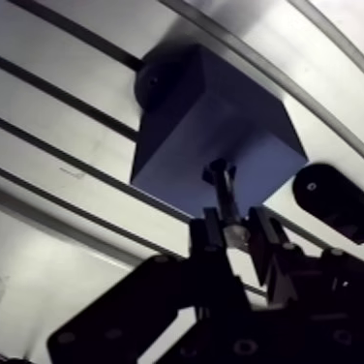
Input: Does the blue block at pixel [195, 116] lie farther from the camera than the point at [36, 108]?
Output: no
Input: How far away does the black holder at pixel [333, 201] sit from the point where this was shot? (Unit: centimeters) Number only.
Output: 29
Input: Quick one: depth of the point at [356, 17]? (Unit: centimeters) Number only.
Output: 21
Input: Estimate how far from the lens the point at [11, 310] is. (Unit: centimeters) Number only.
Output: 43
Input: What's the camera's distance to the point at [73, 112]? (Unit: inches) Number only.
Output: 10
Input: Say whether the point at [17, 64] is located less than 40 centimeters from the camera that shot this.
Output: yes
